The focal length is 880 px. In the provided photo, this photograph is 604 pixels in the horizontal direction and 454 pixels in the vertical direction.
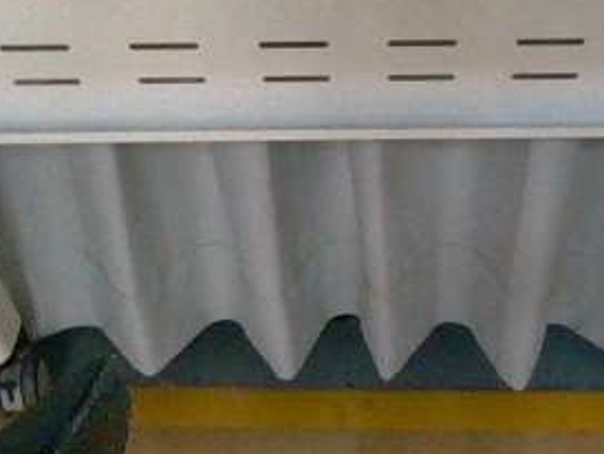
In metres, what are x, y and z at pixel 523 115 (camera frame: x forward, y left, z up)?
(0.642, -0.166, 0.083)

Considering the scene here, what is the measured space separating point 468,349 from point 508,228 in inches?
7.17

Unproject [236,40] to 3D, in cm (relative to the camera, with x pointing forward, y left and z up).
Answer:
(60.6, 4.4, 12.8)

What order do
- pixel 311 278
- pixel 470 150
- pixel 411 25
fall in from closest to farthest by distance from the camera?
pixel 411 25 < pixel 470 150 < pixel 311 278

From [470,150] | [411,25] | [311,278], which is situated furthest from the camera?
[311,278]

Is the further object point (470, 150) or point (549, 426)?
point (549, 426)

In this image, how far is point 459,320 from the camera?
0.816 meters

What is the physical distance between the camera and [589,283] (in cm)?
81.0

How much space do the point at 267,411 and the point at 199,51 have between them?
0.400 metres

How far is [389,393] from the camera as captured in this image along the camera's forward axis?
88.3cm

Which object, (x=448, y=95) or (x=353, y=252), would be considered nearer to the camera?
(x=448, y=95)

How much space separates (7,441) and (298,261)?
2.346 feet

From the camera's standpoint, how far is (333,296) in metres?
0.832

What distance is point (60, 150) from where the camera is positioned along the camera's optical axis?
2.471ft

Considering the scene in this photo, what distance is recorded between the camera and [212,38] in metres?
0.604

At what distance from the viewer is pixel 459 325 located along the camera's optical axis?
87.6 cm

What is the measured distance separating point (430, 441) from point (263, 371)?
0.186 metres

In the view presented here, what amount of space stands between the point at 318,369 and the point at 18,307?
11.42 inches

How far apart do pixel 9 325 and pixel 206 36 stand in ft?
1.145

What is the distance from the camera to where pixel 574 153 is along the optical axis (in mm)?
691

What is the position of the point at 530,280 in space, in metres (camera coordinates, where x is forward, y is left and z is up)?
(0.761, -0.201, -0.047)

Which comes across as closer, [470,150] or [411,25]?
[411,25]

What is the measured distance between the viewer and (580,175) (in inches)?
28.59
